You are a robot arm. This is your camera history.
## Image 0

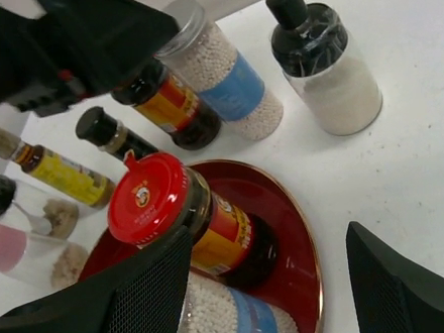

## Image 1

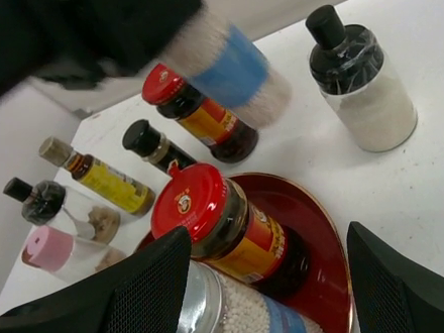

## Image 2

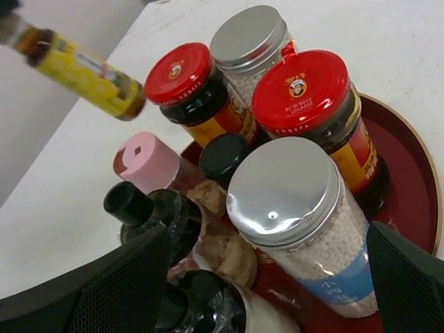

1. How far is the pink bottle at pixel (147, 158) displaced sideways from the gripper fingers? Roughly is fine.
4 inches left
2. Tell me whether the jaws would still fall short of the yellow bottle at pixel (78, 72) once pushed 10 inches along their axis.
No
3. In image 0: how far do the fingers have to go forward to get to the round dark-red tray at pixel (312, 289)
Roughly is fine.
Around 2 inches
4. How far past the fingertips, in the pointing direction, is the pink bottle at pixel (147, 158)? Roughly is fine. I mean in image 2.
Around 6 inches
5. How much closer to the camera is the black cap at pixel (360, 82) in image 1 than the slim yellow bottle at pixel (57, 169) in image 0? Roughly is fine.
6 inches
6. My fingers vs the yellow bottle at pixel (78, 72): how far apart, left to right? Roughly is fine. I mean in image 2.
6 inches left
